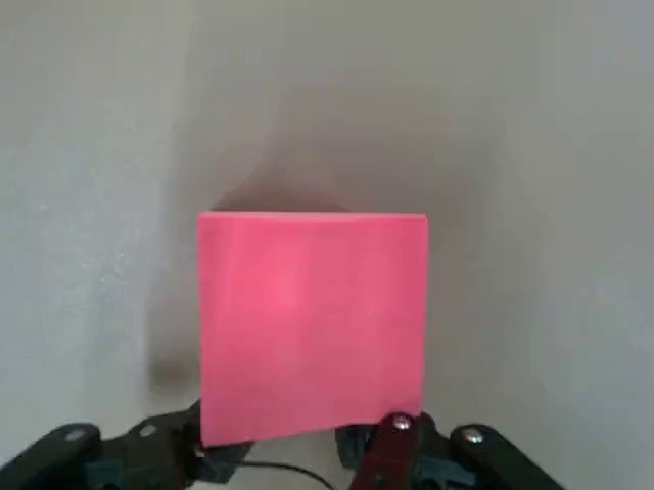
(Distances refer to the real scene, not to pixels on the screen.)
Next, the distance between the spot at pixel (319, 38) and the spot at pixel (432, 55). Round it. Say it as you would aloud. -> five centimetres
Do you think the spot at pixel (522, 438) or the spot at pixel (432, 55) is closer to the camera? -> the spot at pixel (432, 55)
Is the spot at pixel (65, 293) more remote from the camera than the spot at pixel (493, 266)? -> no
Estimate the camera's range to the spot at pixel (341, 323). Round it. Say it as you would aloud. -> ten centimetres
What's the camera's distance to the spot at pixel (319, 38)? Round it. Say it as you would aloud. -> sixteen centimetres
